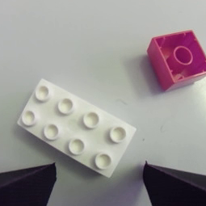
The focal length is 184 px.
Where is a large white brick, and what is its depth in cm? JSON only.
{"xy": [77, 127], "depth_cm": 10.0}
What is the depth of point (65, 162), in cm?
11.7
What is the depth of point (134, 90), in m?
0.119
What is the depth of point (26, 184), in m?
0.074
